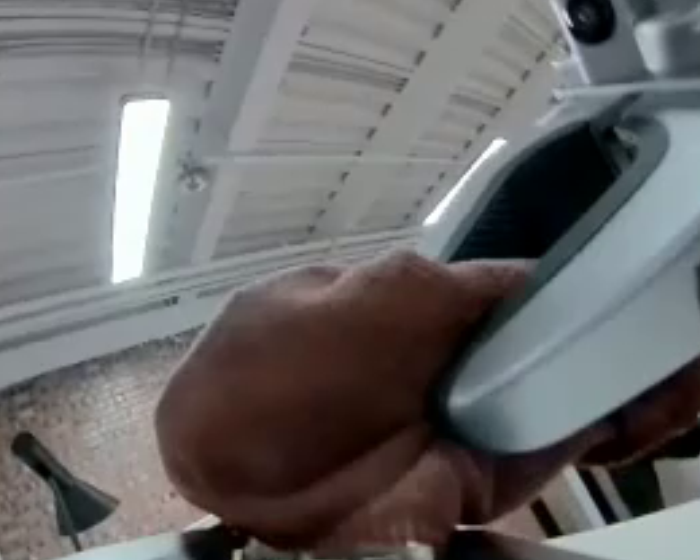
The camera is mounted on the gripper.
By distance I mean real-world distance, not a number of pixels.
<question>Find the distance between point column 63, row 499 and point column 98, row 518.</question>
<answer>Approx. 8.7 centimeters</answer>
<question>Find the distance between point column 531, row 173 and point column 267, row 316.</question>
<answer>Approx. 9.9 centimeters</answer>
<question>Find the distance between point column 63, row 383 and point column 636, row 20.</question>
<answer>Approx. 319.9 centimeters</answer>
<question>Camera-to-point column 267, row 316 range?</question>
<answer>Approx. 10.2 centimeters</answer>
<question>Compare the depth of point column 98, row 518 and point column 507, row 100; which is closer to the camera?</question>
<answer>Point column 98, row 518</answer>
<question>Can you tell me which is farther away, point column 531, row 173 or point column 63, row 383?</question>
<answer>Point column 63, row 383</answer>
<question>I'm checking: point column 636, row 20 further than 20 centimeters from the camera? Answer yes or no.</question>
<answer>No</answer>
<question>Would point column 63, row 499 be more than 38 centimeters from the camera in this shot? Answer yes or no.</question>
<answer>Yes</answer>
